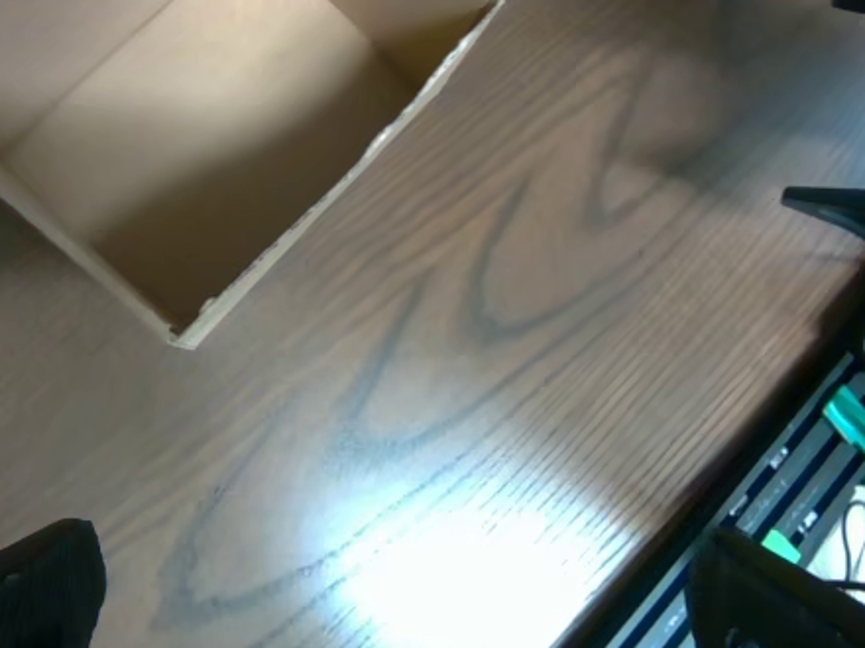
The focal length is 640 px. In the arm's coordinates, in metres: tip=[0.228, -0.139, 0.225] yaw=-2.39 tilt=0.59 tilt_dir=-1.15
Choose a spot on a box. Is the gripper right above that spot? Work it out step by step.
Box: at (172, 108)
Going straight down, the gripper lands at: (286, 441)
Error right in the picture ≈ -0.063 m
Error up in the picture ≈ 0.167 m
Picture right, in the arm's axes = (cos(yaw), sin(yaw)) = (cos(-2.39), sin(-2.39)) = (-0.731, -0.683)
Picture up, in the arm's axes = (-sin(yaw), cos(yaw)) = (0.683, -0.731)
Move = error right * picture right + error up * picture up = -0.063 * (-0.731, -0.683) + 0.167 * (0.683, -0.731) = (0.160, -0.079) m
New position = tip + move = (0.228, -0.139) + (0.160, -0.079) = (0.388, -0.218) m
Length of the move = sqrt(0.160^2 + (-0.079)^2) = 0.178 m
Lined up (within 0.02 m)? 0.178 >= 0.02, so no
